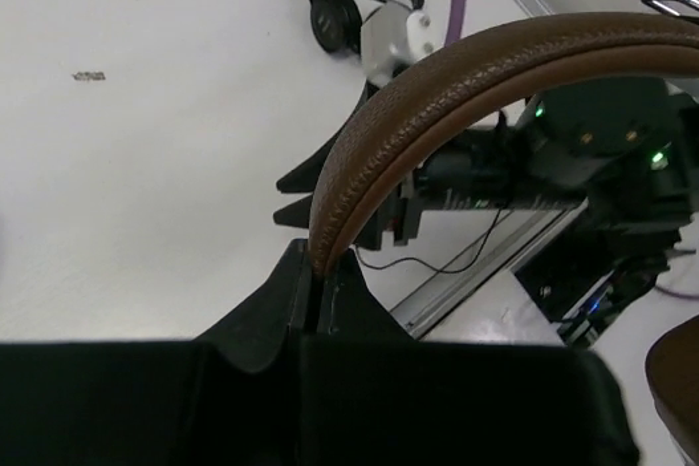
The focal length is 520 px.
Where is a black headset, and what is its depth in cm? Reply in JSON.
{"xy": [334, 12], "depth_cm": 58.4}
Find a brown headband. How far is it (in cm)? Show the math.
Location: (520, 59)
Opposite edges: (314, 196), (673, 18)
Span in pixels = √((673 − 314)² + (196 − 18)²) = 401 px
Physical span ≈ 8.8 cm
Depth = focal length × physical span ÷ span in pixels = 520 × 8.8 ÷ 401 = 11.4 cm
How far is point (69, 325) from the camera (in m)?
0.464
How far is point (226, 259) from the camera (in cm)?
52.0
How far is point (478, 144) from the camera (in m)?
0.318
